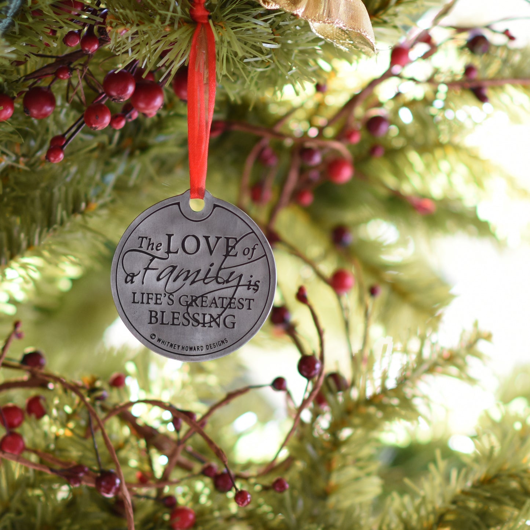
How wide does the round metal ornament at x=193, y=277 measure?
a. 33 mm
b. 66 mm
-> b.
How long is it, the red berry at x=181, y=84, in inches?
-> 0.5 in
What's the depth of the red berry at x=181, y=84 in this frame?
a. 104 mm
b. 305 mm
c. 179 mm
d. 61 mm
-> b.
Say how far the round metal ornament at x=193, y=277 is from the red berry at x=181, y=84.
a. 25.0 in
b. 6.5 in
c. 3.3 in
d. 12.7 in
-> c.
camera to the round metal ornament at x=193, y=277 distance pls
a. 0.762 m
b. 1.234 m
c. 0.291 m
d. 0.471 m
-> c.
